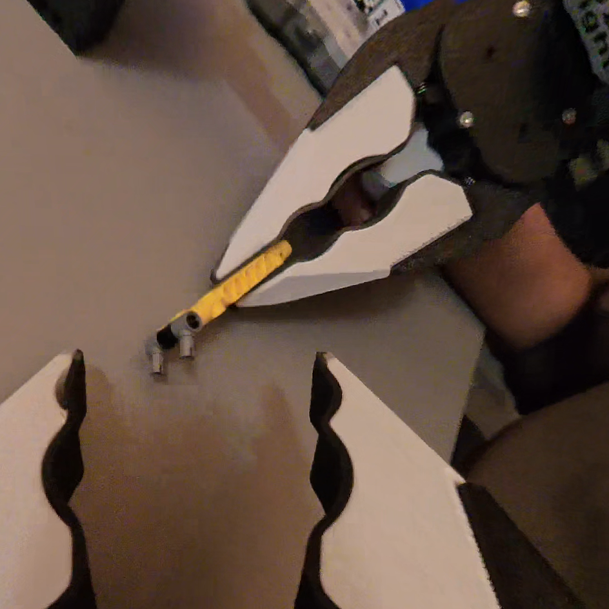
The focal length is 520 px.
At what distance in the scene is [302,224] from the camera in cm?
31.7

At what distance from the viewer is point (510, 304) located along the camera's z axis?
0.43 m

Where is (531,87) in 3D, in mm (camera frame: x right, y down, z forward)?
(83, -79, 247)

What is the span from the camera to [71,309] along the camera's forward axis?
173 mm

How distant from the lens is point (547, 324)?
17.48 inches

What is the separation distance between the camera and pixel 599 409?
0.35 m

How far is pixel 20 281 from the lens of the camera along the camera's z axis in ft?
0.54

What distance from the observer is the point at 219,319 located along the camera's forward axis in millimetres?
228

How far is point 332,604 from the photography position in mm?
65

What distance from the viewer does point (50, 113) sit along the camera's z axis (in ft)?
0.69

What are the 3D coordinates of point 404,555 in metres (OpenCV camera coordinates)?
(0.015, 0.038, 0.076)
